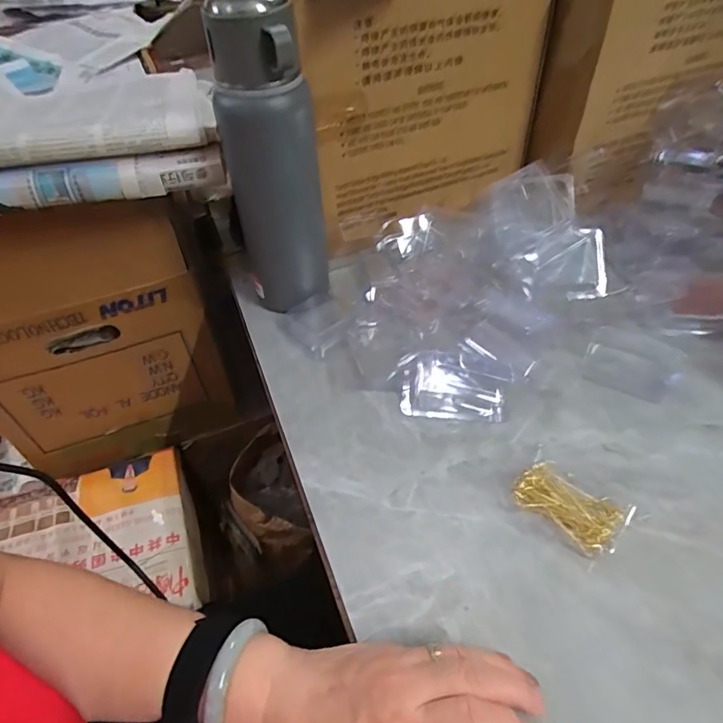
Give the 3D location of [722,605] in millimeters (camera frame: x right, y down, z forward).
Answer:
(232, 157, 315)

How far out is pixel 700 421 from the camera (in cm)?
42.0

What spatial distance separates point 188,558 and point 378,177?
53.7 centimetres

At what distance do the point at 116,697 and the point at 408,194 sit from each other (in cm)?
55.4

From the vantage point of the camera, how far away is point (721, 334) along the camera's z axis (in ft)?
1.58

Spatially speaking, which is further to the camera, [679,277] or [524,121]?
[524,121]

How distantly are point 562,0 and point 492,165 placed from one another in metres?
0.17

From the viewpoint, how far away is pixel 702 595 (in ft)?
1.05

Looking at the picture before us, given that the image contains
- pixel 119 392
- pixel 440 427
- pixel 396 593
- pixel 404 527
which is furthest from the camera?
pixel 119 392

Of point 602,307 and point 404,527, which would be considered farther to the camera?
point 602,307

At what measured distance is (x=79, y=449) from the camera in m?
0.77

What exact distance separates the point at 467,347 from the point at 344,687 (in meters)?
0.30

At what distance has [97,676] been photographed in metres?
0.28

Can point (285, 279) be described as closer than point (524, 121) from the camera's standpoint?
Yes

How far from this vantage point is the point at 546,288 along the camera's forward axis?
0.50 m

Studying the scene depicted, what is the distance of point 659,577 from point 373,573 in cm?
19.2

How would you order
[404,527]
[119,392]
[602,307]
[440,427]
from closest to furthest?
1. [404,527]
2. [440,427]
3. [602,307]
4. [119,392]

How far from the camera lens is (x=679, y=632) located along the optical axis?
305 millimetres

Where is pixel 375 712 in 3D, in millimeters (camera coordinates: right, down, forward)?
(7, 178, 242)

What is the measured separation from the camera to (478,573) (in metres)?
0.34

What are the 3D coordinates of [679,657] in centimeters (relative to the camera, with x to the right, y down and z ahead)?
(19.3, 18.0, 29.6)

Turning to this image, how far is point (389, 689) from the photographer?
0.818 feet

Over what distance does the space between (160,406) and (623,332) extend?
0.64 m
